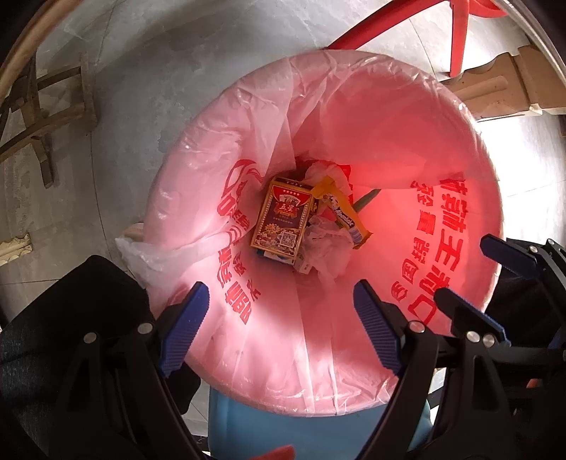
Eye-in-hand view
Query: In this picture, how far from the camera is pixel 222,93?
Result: 3.2 in, roughly.
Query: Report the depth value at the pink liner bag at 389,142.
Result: Maybe 6.4 in.
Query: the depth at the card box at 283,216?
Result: 10.8 in from the camera.
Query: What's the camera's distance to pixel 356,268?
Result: Pixel 356,268 sits about 11.9 in away.
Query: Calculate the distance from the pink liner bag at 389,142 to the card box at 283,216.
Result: They're about 6.2 in apart.
